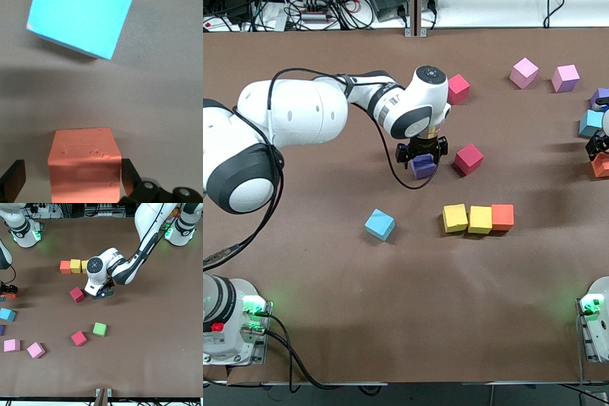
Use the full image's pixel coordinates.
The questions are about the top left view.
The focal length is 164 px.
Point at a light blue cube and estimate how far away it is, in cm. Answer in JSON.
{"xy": [79, 25], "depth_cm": 10.7}
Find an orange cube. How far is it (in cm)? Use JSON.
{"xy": [84, 165], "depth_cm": 13.4}
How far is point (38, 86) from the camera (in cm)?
17.3
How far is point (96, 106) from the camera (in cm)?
18.3
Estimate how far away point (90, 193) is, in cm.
14.1
